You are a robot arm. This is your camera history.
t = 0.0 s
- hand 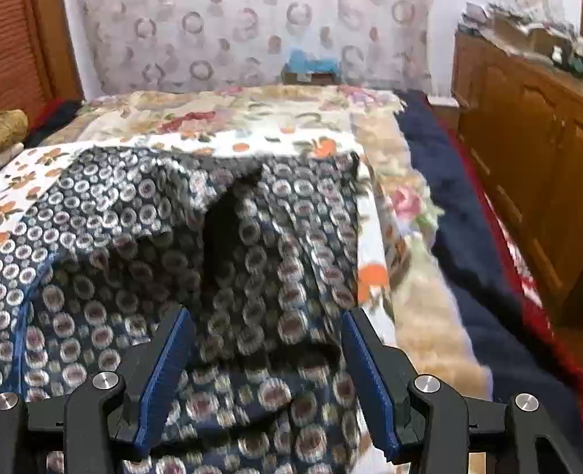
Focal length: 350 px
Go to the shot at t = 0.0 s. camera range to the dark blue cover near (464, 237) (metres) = 0.658
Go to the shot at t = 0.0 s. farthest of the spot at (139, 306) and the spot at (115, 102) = spot at (115, 102)
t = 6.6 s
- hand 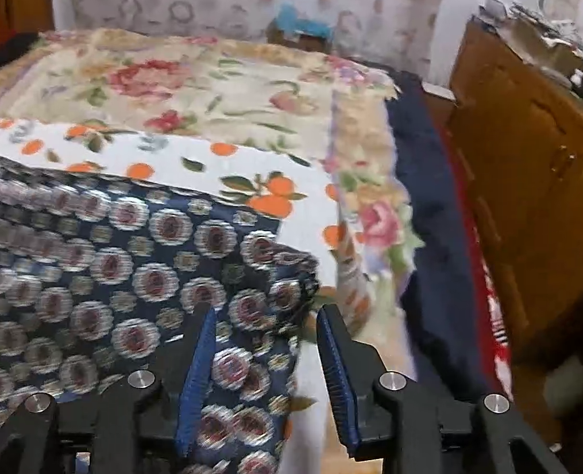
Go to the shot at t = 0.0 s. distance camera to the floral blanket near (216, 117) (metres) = 1.202
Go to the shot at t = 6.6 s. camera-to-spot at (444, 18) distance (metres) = 1.521
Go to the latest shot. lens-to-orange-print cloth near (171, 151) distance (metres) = 0.249
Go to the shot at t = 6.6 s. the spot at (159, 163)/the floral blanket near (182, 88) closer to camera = spot at (159, 163)
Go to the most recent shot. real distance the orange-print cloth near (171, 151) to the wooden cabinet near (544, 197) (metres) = 1.189
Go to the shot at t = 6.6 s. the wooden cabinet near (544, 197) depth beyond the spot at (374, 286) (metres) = 0.434
